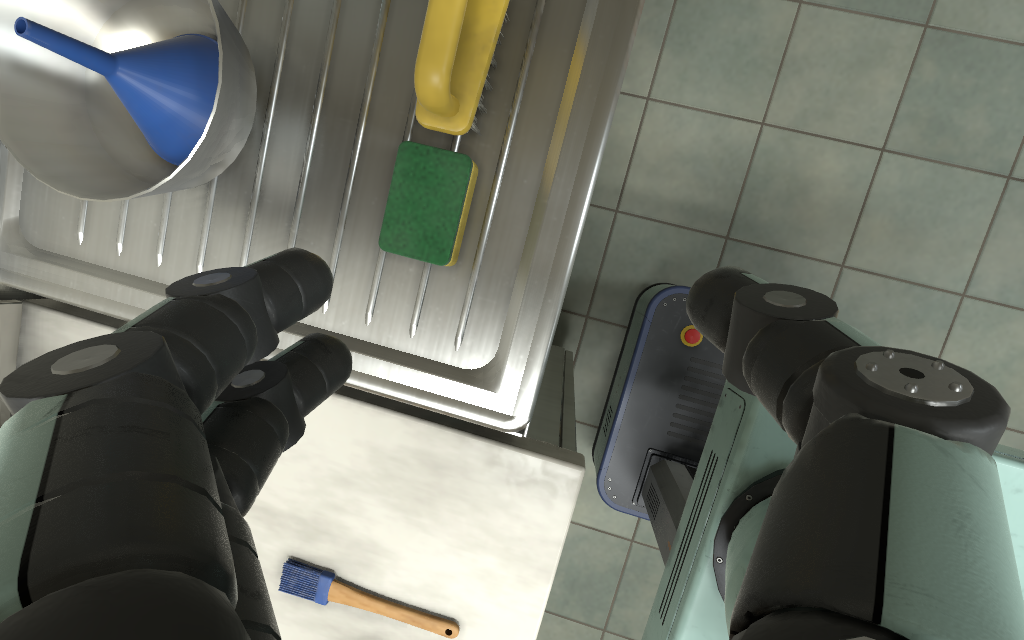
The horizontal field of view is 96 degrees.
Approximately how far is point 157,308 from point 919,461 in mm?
144

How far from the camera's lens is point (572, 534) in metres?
1.374

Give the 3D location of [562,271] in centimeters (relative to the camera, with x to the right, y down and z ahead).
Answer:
(4.4, -4.3, 40.9)

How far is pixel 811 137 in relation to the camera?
1187 mm

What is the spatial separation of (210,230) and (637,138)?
1.082m

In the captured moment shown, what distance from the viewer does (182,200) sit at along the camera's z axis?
0.455 metres

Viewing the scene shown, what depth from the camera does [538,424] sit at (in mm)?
573

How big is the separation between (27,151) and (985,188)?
1756mm

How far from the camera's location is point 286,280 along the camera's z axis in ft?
0.430

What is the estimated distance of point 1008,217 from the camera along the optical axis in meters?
1.151

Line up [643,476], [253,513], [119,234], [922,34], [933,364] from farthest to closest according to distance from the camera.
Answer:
[922,34] → [643,476] → [253,513] → [119,234] → [933,364]

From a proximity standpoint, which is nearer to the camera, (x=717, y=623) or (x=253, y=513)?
(x=717, y=623)

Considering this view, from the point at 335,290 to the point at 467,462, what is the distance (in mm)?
222

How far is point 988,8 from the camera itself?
1111 mm

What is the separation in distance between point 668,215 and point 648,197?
0.237ft

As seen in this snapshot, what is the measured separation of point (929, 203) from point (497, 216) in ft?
4.326

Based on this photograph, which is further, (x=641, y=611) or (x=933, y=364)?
(x=641, y=611)

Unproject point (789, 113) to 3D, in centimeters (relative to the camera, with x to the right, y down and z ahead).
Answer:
(71.0, -52.9, 118.7)

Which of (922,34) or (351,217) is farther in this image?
(922,34)

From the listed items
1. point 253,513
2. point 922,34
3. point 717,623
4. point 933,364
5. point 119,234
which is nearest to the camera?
point 933,364

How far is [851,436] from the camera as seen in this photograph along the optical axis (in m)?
0.074

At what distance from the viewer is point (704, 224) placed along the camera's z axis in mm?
1240

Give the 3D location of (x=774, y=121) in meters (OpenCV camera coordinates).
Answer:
(0.675, -0.511, 1.194)
